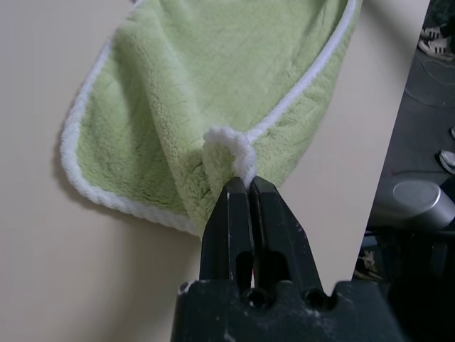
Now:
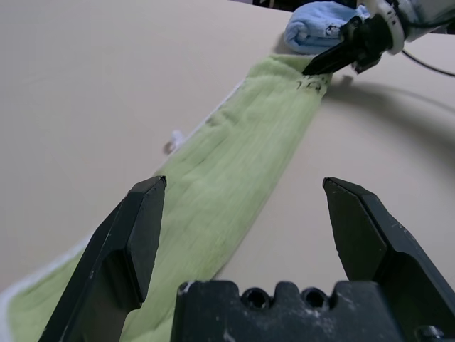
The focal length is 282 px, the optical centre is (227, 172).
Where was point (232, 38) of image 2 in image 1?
out of view
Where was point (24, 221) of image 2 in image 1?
out of view
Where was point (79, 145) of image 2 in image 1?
out of view
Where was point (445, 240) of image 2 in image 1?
[367, 116]
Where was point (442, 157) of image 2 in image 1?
[386, 57]
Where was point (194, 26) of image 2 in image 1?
out of view
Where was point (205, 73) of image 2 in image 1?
out of view
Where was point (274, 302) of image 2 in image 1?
on the gripper
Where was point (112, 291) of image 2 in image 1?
on the gripper
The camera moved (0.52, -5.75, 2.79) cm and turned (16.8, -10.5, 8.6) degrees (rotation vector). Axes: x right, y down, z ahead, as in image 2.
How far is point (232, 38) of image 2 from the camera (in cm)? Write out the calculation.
In image 1: out of view, so can't triangulate
Depth by eye: about 54.7 cm
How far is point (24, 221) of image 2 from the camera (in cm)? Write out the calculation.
In image 1: out of view, so can't triangulate
Depth by eye: about 24.2 cm
